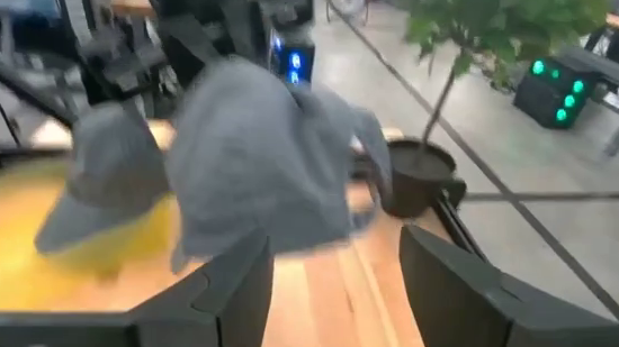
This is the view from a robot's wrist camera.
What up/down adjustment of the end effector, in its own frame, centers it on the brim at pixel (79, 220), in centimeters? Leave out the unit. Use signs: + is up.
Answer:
-13.9
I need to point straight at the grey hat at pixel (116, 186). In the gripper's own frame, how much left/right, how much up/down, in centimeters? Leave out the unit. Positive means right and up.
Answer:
(-23.4, -10.1)
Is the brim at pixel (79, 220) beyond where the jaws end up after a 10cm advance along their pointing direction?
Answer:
yep
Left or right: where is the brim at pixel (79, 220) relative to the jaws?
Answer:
left
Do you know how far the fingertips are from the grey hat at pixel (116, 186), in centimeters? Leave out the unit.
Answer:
40.2
